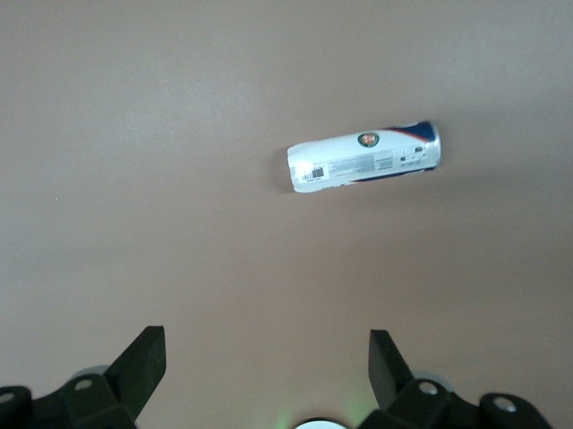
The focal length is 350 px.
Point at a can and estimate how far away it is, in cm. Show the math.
Pixel: (369, 155)
Opposite edges: (290, 170), (440, 142)
Apparent span = √((440 − 290)² + (170 − 142)²) = 153 px
Actual span ≈ 21.2 cm
Distance = focal length × actual span / apparent span = 350 × 21.2 / 153 = 48.5 cm
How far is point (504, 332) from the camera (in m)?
0.633
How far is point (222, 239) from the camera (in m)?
0.606
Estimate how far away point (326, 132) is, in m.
0.551
